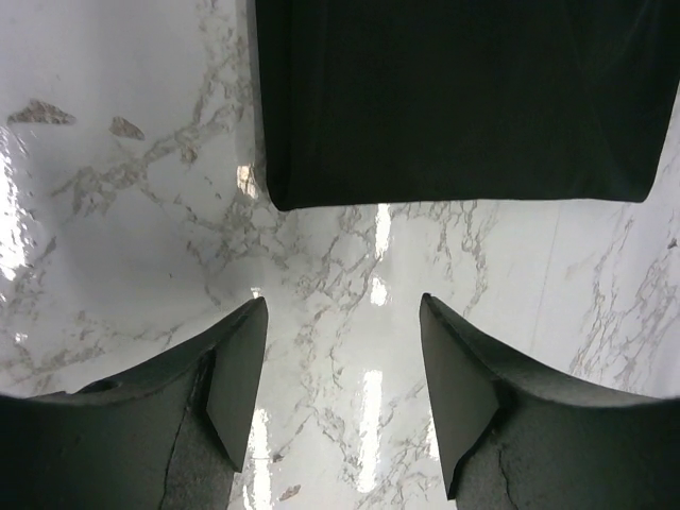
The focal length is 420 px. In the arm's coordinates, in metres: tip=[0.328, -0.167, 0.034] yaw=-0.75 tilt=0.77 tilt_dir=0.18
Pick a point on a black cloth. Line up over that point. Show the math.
Black cloth: at (402, 100)
Where the gripper would land: (311, 287)
Gap right in the picture ≈ 0.029 m
Gap up in the picture ≈ 0.071 m
Picture right, in the arm's axes = (cos(yaw), sin(yaw)) = (cos(-0.75), sin(-0.75)) = (0.732, -0.682)
Picture up, in the arm's axes = (-sin(yaw), cos(yaw)) = (0.682, 0.732)
Move = gap right × picture right + gap up × picture up = 0.029 × (0.732, -0.682) + 0.071 × (0.682, 0.732) = (0.070, 0.032) m
Target = tip + move = (0.328, -0.167) + (0.070, 0.032) = (0.398, -0.135) m
Length of the move = √(0.070² + 0.032²) = 0.077 m
Lined up to begin with (within 0.02 m)? 0.077 ≥ 0.02, so no
